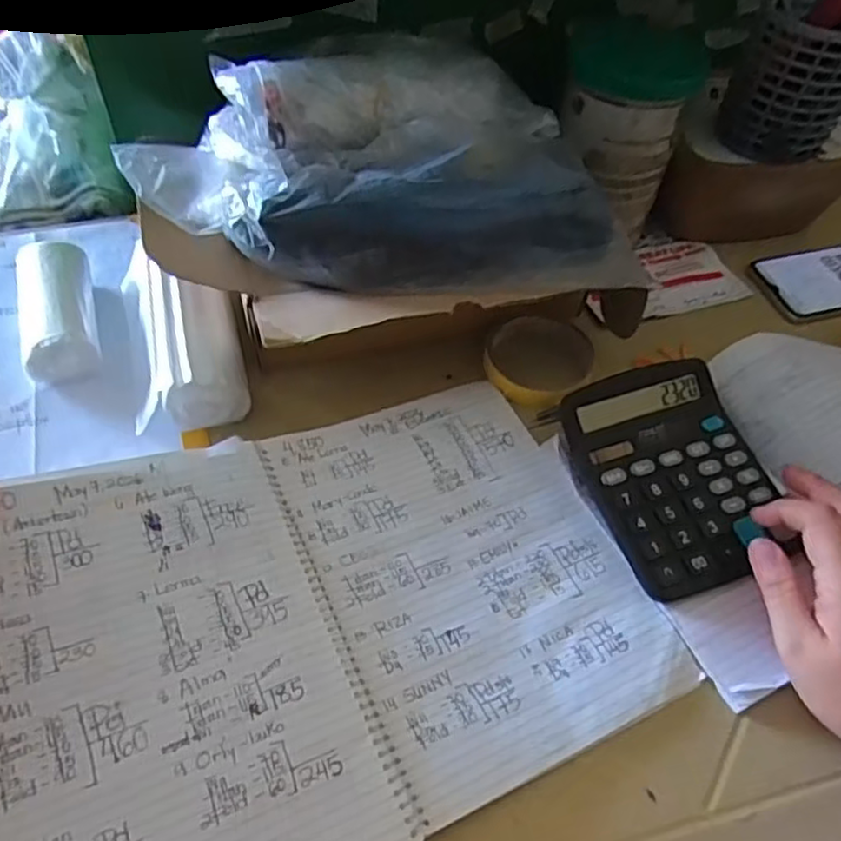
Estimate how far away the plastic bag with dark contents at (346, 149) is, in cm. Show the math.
Edge pixels: (116, 163), (583, 166)
Real size ≈ 32.6 cm
Size in the image = √((583 - 116)² + (166 - 163)²) = 467 px
Focal length ≈ 690 px
Distance from the camera = focal length × real size / size in the image = 690 × 32.6 / 467 = 48.2 cm
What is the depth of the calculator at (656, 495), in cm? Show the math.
Edge pixels: (612, 375), (732, 582)
Real size ≈ 15.5 cm
Size in the image = √((732 - 612)² + (582 - 375)²) = 239 px
Distance from the camera = focal length × real size / size in the image = 690 × 15.5 / 239 = 44.7 cm
